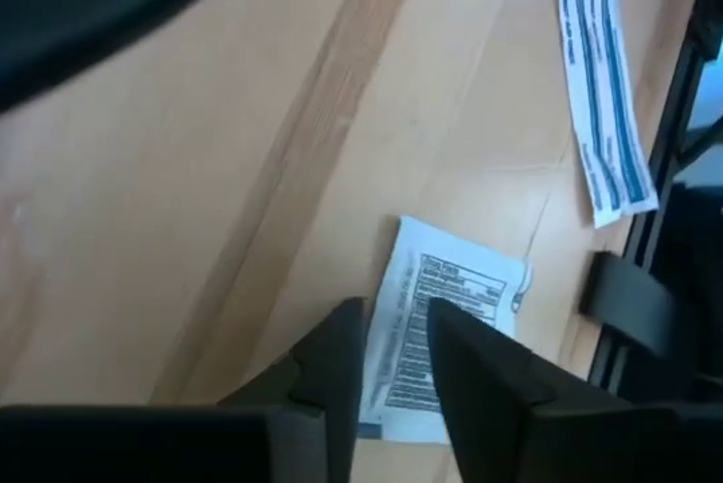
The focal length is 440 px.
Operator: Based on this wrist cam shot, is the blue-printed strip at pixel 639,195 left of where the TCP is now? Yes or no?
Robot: no
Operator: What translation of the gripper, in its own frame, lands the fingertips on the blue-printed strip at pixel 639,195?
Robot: right 7.3 cm, up 2.6 cm, forward 2.8 cm
